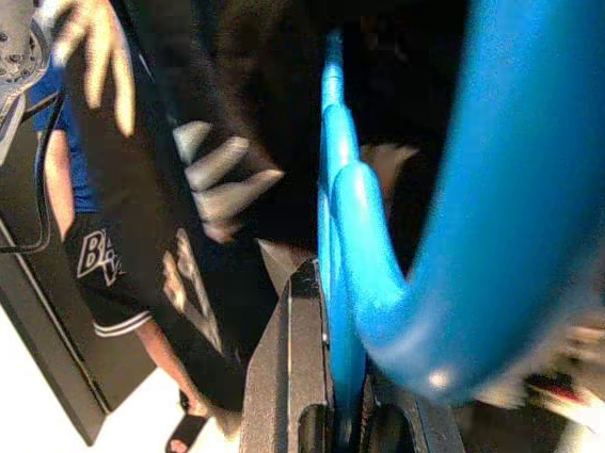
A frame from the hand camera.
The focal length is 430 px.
Along the camera's viewing axis, the spot at pixel (x=483, y=36) is 41 millimetres out.
Seen from the camera, the spot at pixel (x=578, y=115) lies at a depth of 42 millimetres.
Judging by eye, the spot at pixel (x=422, y=417) is 66 millimetres from the camera.
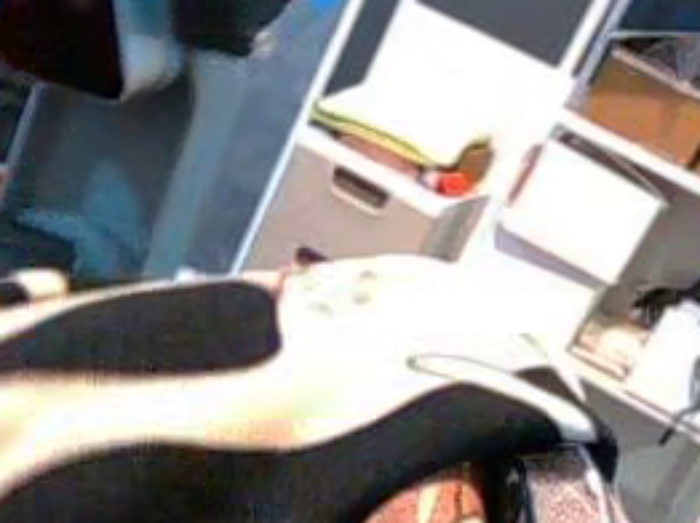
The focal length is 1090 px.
Along the camera's viewing axis, the spot at pixel (x=671, y=161) is 1532 millimetres out.
Seen from the camera, the spot at pixel (x=543, y=396) lies at a depth of 84 millimetres.
Judging by eye, the spot at pixel (x=626, y=182) is 1563 millimetres from the camera.
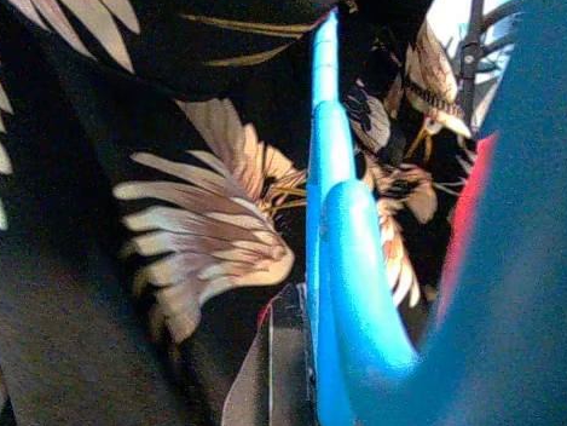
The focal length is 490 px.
Along the camera's viewing axis, the spot at pixel (x=548, y=409) is 54 millimetres out.
Seen from the camera, the spot at pixel (x=547, y=64) lies at a depth of 49 millimetres.
Judging by eye, the spot at pixel (x=341, y=257) is 64 millimetres from the camera.
